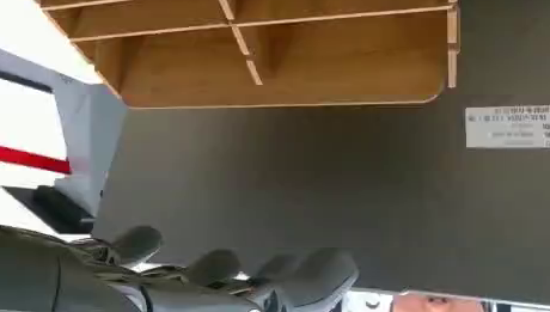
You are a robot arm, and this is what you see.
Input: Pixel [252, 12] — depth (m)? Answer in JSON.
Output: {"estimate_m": 0.256}
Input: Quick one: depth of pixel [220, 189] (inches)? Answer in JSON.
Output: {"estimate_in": 14.7}
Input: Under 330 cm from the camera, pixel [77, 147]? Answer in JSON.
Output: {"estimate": true}
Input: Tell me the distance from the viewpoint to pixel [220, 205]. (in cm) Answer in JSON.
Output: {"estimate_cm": 36.9}
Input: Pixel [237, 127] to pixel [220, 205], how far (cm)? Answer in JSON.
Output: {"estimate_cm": 6.3}
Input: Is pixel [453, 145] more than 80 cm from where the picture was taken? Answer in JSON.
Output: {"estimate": false}
